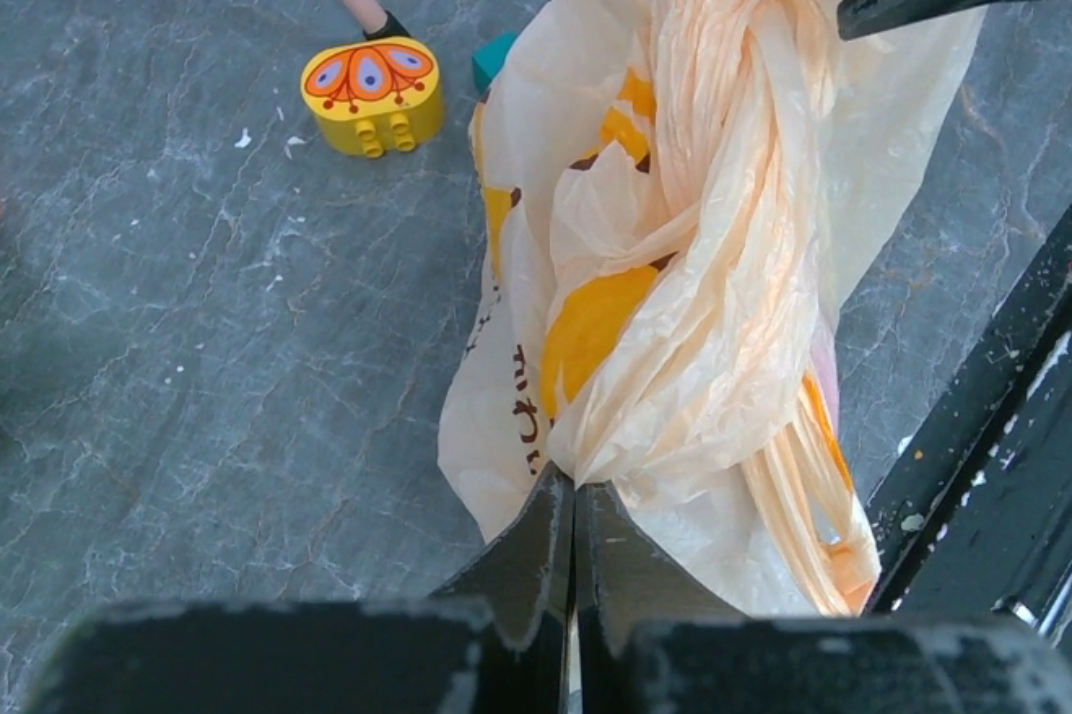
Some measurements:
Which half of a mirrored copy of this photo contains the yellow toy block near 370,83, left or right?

Right

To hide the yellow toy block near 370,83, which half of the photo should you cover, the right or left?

Left

